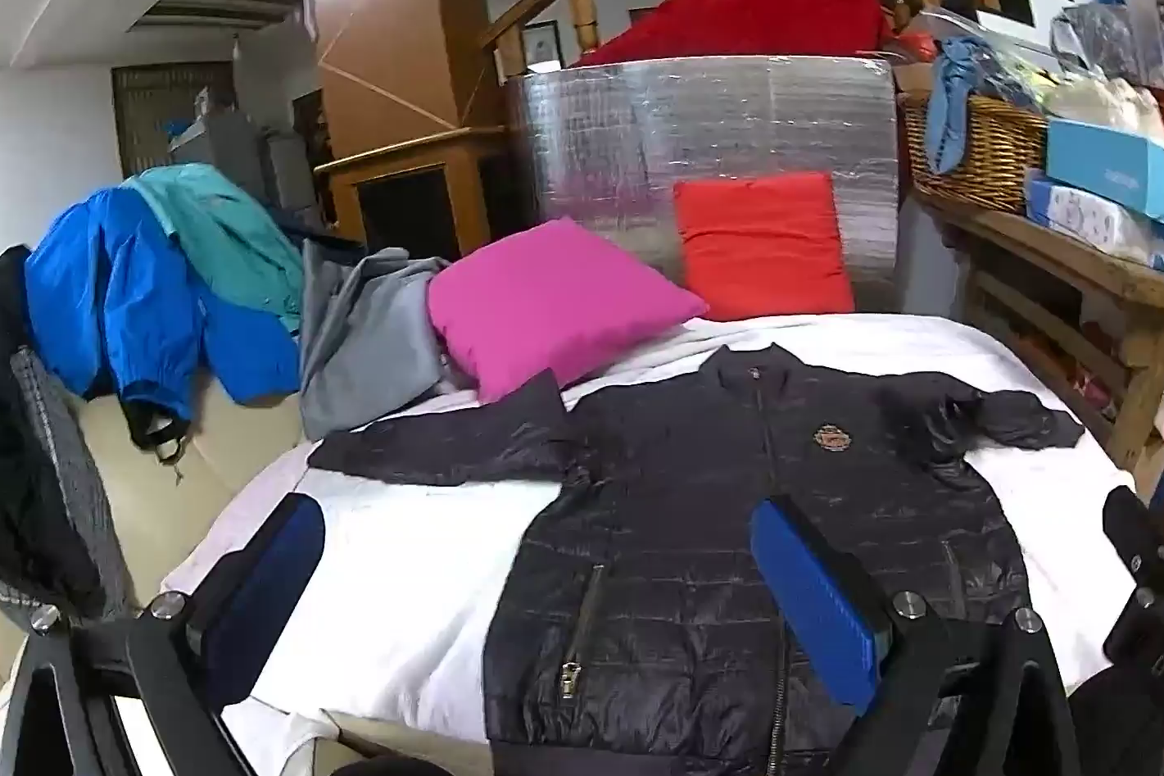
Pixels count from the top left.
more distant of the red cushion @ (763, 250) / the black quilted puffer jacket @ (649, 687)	The red cushion.
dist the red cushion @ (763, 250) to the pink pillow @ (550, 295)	0.567 m.
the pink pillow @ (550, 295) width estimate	0.364 m.
